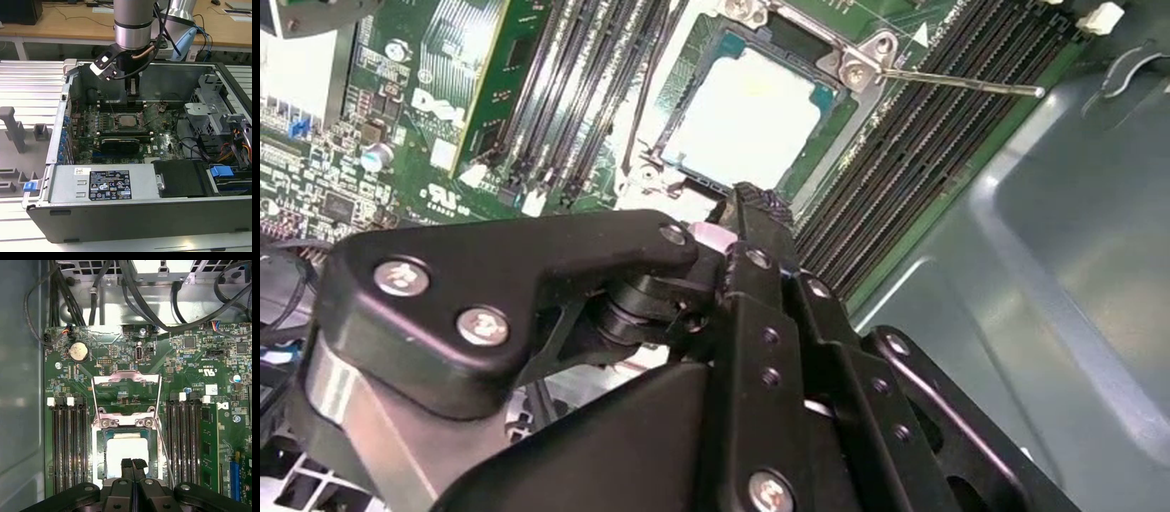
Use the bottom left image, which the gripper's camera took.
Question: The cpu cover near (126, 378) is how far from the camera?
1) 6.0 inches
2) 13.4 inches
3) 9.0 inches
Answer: 3)

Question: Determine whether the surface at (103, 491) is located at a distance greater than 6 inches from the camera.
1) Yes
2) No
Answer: 2)

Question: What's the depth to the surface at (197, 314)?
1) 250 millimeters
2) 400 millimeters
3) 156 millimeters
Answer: 1)

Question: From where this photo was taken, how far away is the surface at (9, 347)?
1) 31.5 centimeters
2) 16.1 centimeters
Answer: 2)

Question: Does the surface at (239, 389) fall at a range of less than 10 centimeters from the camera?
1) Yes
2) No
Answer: 2)

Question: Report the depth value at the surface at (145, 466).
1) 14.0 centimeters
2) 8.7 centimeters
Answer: 1)

